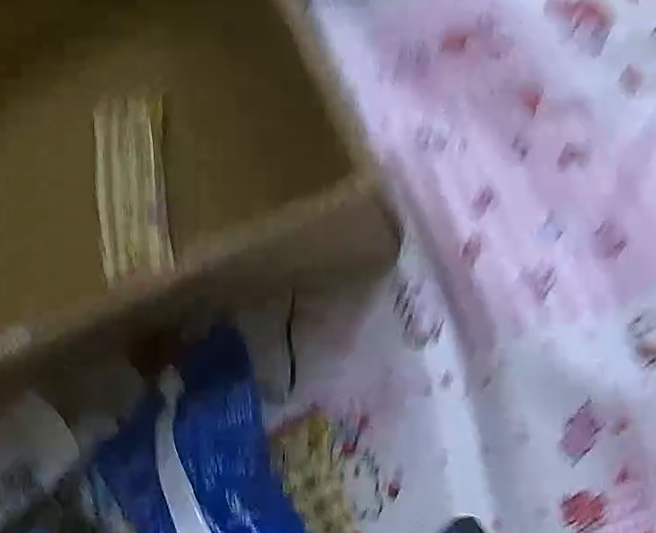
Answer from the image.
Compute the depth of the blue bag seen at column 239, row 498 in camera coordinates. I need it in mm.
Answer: 143mm.
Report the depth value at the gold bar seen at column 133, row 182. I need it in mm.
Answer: 219mm.
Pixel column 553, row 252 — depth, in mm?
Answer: 179mm.
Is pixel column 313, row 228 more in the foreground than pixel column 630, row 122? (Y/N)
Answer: Y.
